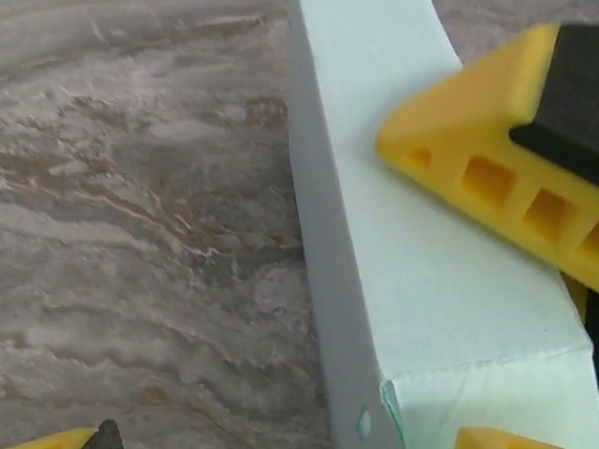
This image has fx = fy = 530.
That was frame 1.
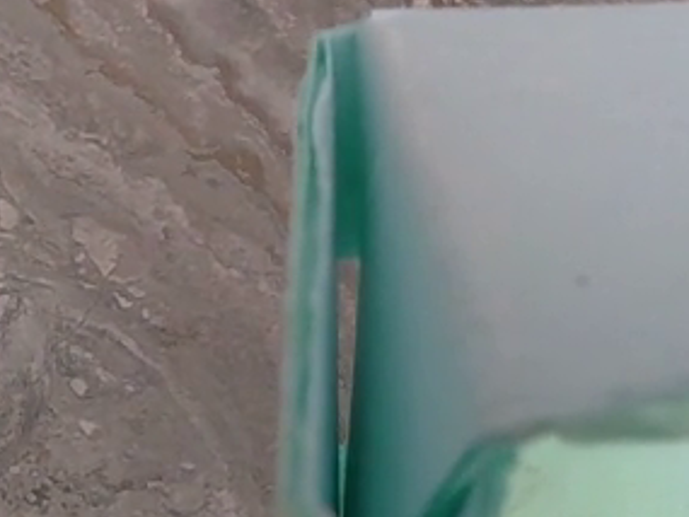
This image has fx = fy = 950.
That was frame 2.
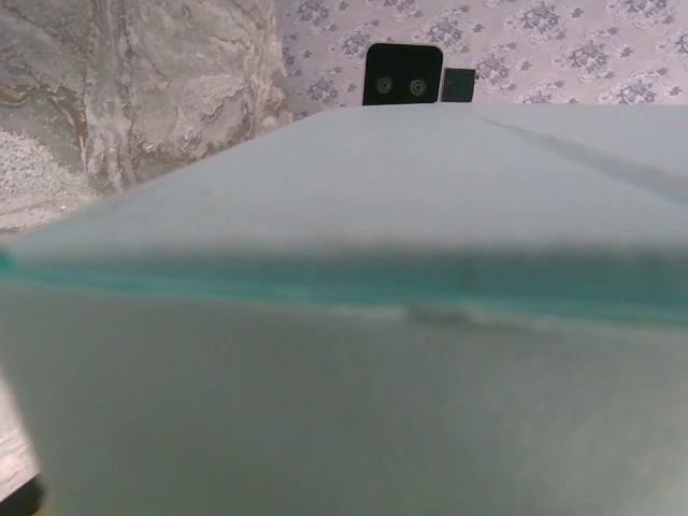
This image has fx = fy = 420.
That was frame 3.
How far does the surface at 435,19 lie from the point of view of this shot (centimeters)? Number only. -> 59.3
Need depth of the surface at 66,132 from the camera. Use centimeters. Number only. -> 25.6
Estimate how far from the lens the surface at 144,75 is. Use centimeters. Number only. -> 32.4
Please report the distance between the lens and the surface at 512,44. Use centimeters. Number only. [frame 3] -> 58.2
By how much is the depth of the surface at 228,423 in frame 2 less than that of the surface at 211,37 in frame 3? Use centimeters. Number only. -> 25.5
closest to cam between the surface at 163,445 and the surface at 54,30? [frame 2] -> surface at 163,445
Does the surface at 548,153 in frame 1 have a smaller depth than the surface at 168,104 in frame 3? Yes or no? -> yes
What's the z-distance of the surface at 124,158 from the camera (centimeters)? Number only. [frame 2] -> 17.4
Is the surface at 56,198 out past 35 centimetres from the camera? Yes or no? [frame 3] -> no
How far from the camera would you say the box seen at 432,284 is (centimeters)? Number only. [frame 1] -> 11.1
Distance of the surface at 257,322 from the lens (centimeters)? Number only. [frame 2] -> 17.2
